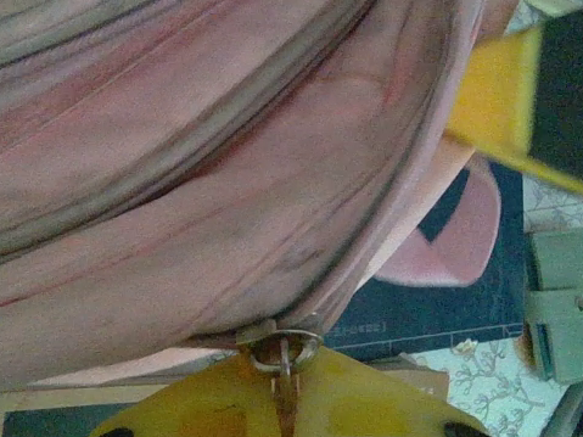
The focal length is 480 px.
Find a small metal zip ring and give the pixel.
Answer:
[282,351]

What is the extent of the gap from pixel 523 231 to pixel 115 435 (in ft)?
1.045

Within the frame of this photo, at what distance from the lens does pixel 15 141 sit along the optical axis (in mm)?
148

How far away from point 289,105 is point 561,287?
0.280 m

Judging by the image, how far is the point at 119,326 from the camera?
0.110m

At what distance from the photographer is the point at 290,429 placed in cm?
6.5

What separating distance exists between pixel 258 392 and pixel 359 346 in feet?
0.612

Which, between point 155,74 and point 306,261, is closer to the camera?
point 306,261

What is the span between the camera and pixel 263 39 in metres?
0.147

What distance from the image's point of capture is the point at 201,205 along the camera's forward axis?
0.411 ft

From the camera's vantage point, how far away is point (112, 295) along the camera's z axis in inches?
4.44

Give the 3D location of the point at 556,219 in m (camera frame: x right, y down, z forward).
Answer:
(0.210, 0.001, 0.378)

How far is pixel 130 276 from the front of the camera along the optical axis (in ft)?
0.375

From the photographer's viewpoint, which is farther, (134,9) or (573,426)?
(573,426)

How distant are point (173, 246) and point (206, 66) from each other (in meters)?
0.063

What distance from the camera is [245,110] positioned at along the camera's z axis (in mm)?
144

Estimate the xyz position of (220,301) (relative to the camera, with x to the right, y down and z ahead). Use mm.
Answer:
(-16, 19, 107)

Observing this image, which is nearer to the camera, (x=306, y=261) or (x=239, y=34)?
(x=306, y=261)
